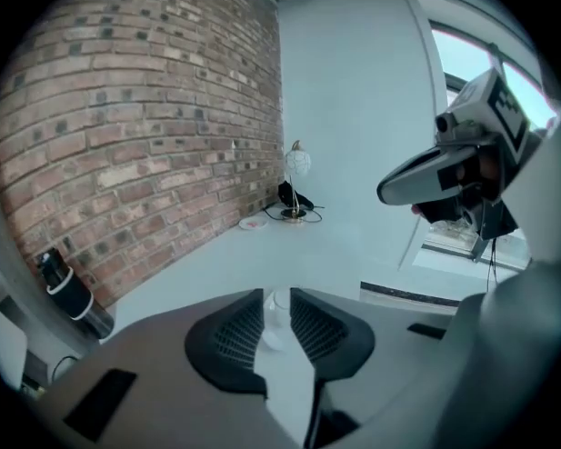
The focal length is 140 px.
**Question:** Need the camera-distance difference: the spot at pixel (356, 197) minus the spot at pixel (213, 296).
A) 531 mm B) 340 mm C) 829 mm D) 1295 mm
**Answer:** A

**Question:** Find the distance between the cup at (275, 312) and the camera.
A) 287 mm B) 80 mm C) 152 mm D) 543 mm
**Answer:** A

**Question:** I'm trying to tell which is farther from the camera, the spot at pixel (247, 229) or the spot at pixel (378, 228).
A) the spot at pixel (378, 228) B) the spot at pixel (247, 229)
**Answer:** A

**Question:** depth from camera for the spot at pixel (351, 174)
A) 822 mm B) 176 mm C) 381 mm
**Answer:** A

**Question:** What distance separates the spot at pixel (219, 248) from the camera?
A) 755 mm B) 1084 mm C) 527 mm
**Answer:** C

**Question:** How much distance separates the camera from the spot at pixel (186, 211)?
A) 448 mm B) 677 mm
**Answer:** A

